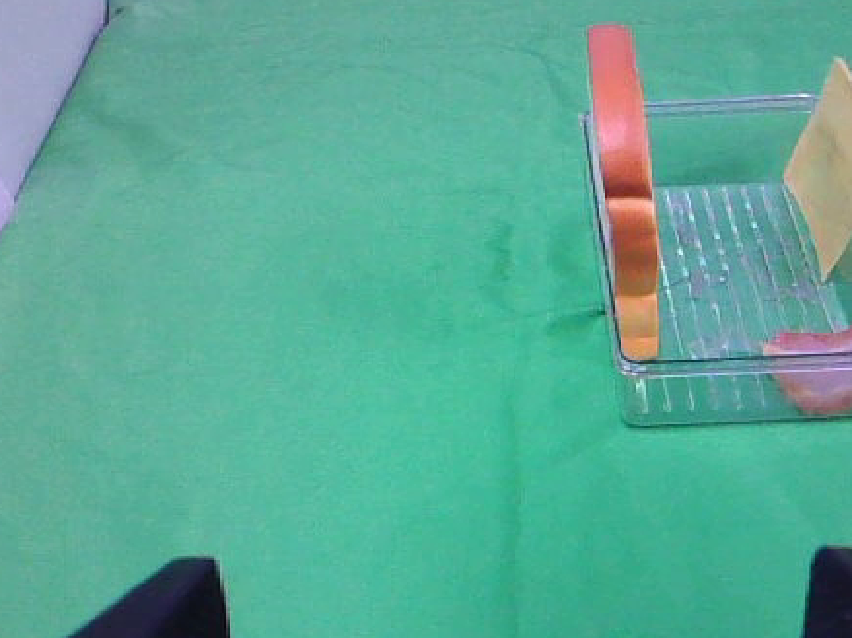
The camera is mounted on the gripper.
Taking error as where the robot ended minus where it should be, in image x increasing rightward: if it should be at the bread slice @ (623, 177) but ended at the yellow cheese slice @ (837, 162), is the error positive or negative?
positive
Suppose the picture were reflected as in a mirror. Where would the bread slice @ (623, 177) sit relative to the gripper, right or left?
left
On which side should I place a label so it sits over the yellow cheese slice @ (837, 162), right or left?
right
